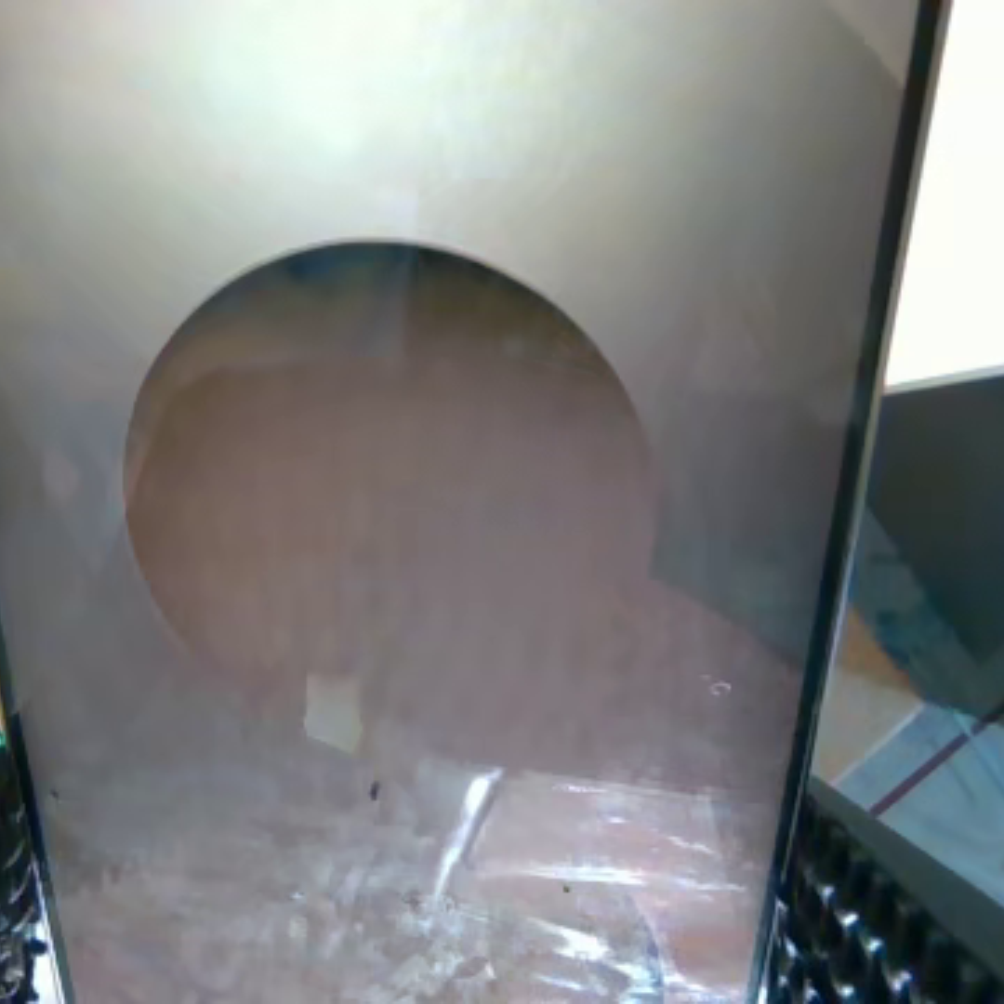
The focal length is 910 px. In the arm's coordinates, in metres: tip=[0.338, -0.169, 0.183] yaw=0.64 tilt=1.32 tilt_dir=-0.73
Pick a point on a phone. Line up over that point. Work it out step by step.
Phone: at (408, 274)
Where the gripper would land: (415, 823)
Offset right in the image: about 0.032 m
Offset up in the image: about 0.016 m
Image right, in the arm's axes = (cos(yaw), sin(yaw)) = (cos(0.64), sin(0.64)) = (0.802, 0.597)
Image up, in the arm's axes = (-sin(yaw), cos(yaw)) = (-0.597, 0.802)
Move = offset right * image right + offset up * image up = 0.032 * (0.802, 0.597) + 0.016 * (-0.597, 0.802) = (0.016, 0.032) m
Goal = tip + move = (0.338, -0.169) + (0.016, 0.032) = (0.354, -0.137) m
Length of the move = sqrt(0.016^2 + 0.032^2) = 0.036 m
Already lined up (within 0.02 m)? 0.036 >= 0.02, so no
